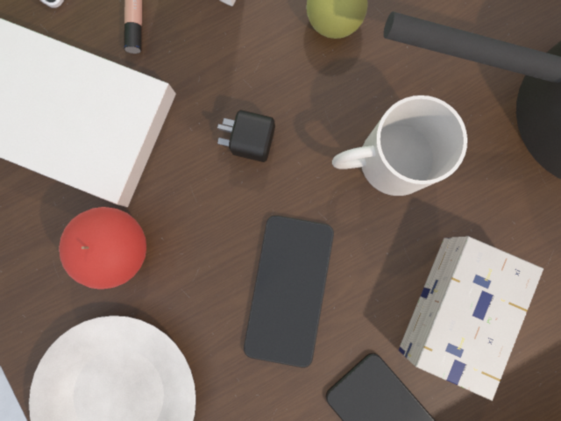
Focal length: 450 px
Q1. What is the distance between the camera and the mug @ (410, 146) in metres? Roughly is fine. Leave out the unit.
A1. 0.49

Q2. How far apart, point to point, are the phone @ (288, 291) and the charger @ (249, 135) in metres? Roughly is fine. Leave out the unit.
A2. 0.17

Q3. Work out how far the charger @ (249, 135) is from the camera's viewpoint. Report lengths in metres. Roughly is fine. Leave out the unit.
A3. 0.46

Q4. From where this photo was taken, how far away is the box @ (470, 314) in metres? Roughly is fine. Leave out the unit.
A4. 0.41

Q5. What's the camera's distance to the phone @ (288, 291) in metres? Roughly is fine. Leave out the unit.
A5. 0.48

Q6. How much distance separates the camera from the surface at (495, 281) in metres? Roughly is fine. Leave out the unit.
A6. 0.42

